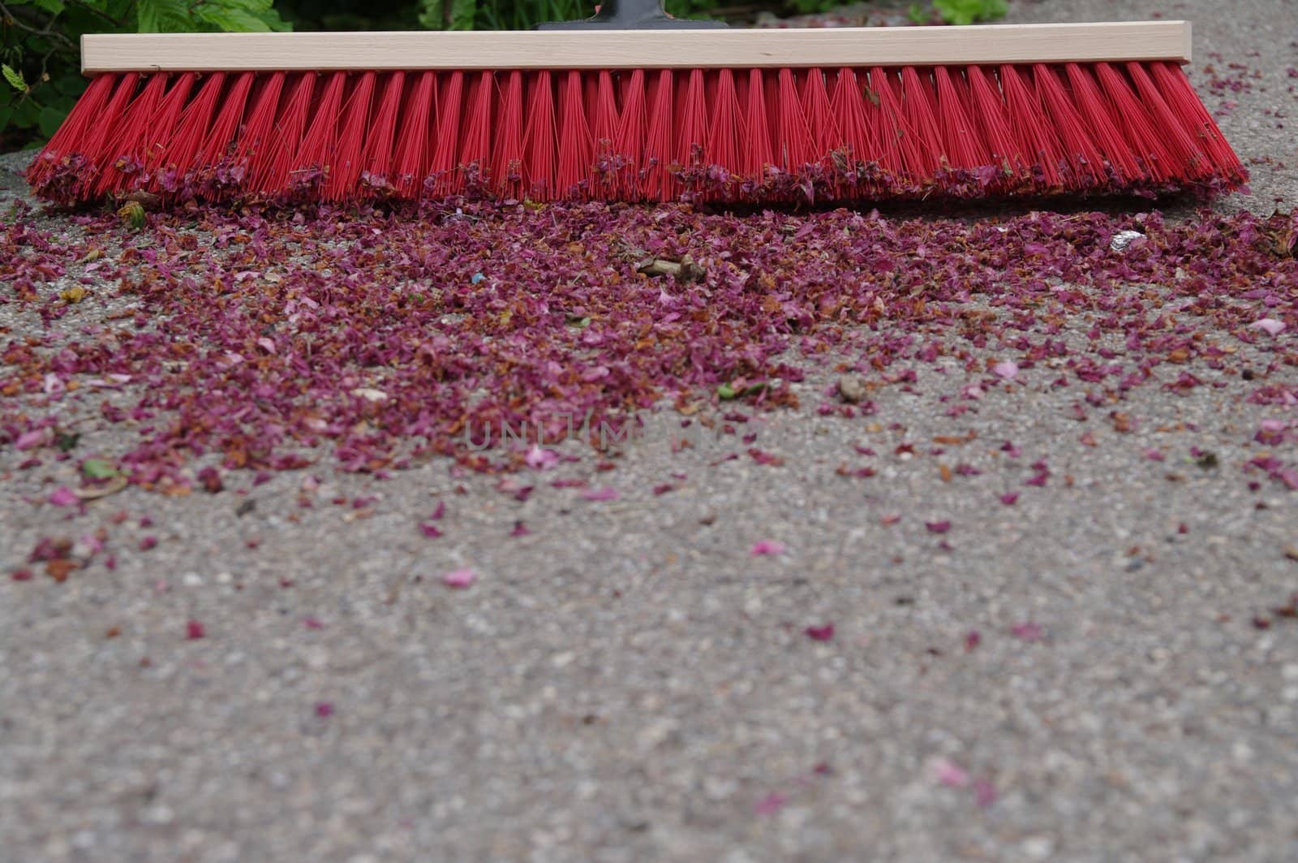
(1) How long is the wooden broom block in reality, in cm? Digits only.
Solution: 60.0
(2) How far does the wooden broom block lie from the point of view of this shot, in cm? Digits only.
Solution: 95.6
